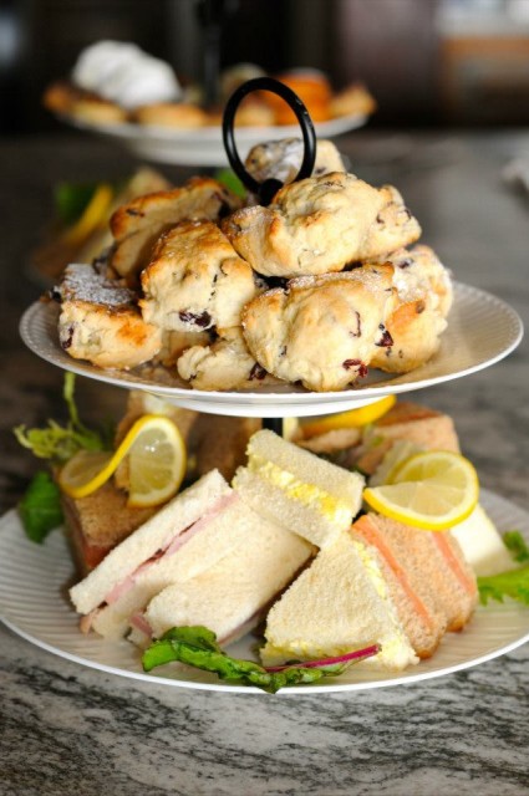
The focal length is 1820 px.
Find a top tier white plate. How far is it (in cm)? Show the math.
Position in the image: (453, 361)
Edge pixels: (31, 350), (520, 338)
Apparent size = √((520 − 31)² + (350 − 338)²) = 489 px
True size ≈ 20.0 cm
Distance = focal length × true size ÷ apparent size = 1820 × 20.0 ÷ 489 = 74.4 cm
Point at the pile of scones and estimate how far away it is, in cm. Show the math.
Position in the image: (262, 281)
Edge pixels: (56, 296), (444, 270)
Apparent size = √((444 − 56)² + (296 − 270)²) = 389 px
True size ≈ 15.8 cm
Distance = focal length × true size ÷ apparent size = 1820 × 15.8 ÷ 389 = 73.9 cm
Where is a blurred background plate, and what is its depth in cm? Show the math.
Position in the image: (203, 139)
Edge pixels: (66, 122), (365, 122)
Apparent size = 365 − 66 = 299 px
True size ≈ 22.3 cm
Distance = focal length × true size ÷ apparent size = 1820 × 22.3 ÷ 299 = 135.7 cm
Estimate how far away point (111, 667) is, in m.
0.745
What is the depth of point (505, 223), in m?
1.523
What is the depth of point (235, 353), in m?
0.737
